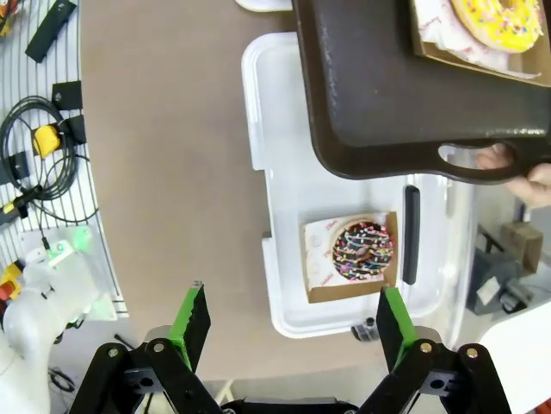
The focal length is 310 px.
distance camera the sprinkled donut located at (362,250)
0.433 m
does the surface at (301,310) sit closer to the lens than the surface at (438,75) does
no
So how far away from us is the surface at (281,254) in this picture?
0.459 m
